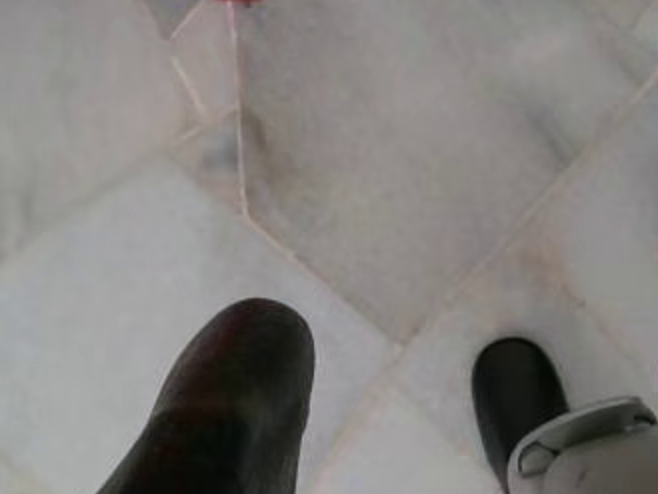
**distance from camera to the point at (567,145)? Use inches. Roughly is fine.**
approx. 26 inches

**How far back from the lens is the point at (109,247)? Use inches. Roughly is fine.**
approx. 28 inches

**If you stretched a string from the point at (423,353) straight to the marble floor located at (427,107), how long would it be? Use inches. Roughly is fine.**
approx. 8 inches

